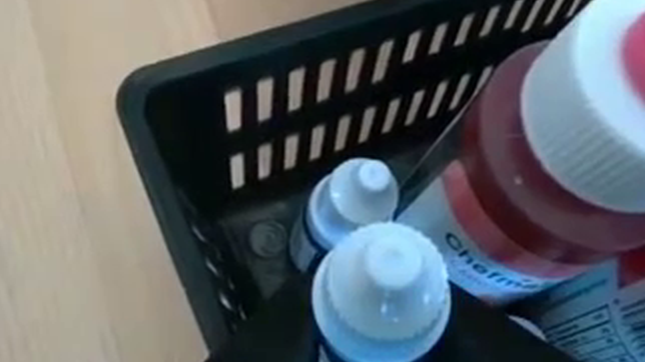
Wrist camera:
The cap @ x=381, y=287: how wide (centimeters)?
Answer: about 1.8 centimetres
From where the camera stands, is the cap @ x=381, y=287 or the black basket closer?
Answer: the cap
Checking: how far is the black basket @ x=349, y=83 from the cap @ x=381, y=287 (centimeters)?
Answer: about 8.1 centimetres
